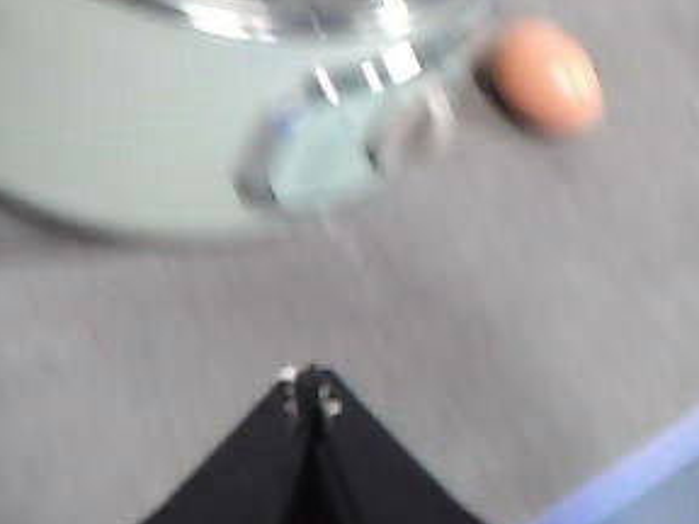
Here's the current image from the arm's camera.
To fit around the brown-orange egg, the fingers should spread 2.6 inches.
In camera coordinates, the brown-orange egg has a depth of 21.1 inches.
